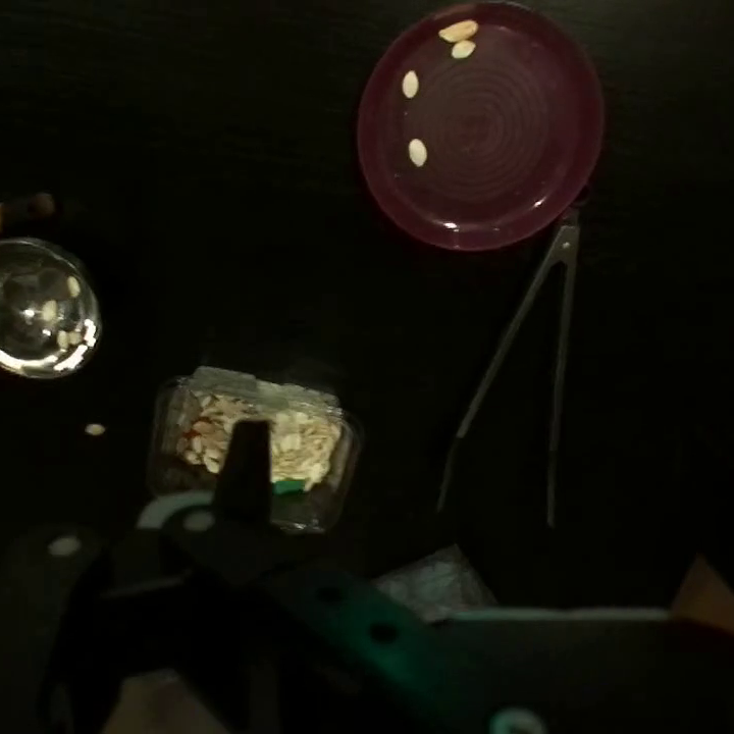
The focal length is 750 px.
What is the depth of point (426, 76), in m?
0.563
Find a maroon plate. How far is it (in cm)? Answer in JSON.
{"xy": [500, 113], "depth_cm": 57.3}
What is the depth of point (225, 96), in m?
0.583
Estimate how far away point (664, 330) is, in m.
0.653
